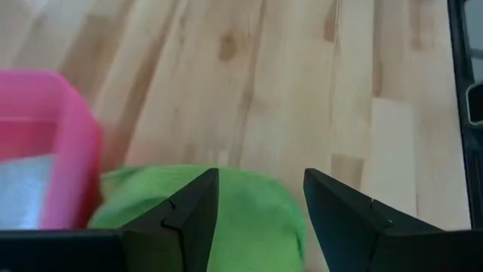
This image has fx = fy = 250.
Q1. How far up or down in the gripper frame must the TCP shift to be aligned with the green towel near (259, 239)? A rough figure will do.
A1. Down 0.09 m.

Q2. fingertips to the pink tray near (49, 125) under 0.4 m? Return a boolean.
A2. True

Q3. How much distance separates the camera from the green towel? A rough figure will do.
A3. 0.19 m.

